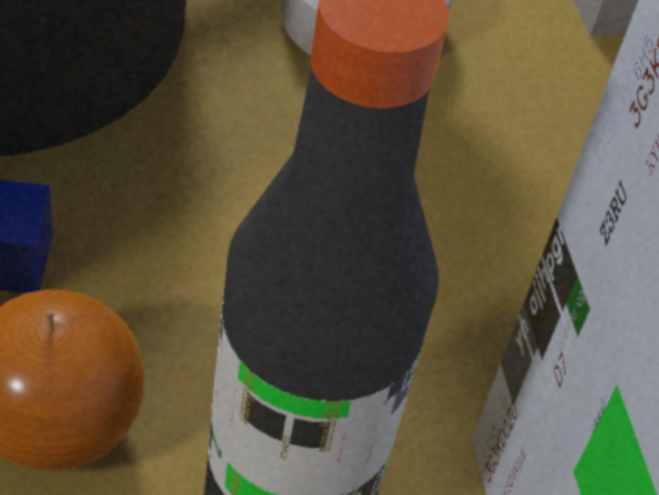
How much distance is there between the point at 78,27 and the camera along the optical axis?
53.7cm

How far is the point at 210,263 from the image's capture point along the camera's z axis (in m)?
0.550

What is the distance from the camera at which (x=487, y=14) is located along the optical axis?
67.6 centimetres

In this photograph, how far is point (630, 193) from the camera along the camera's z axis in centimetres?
35.9

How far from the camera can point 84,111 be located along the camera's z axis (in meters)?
0.576

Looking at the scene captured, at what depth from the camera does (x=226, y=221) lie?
0.566m

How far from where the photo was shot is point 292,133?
23.82 inches
